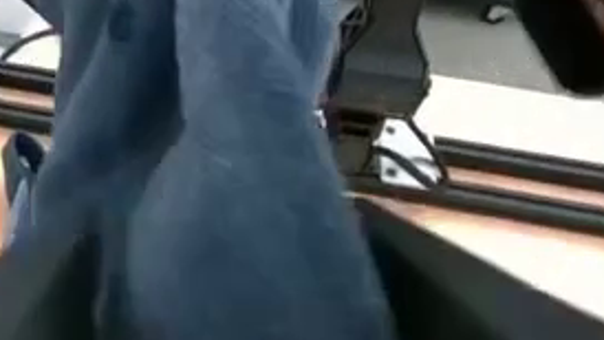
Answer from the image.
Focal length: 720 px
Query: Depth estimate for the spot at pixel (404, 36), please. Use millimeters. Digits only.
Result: 574
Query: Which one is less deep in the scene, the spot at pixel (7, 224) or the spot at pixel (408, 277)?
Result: spot at pixel (408, 277)
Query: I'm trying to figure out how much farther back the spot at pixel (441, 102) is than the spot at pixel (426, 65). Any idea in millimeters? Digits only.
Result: 202
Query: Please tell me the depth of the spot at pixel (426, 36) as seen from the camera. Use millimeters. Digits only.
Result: 2429
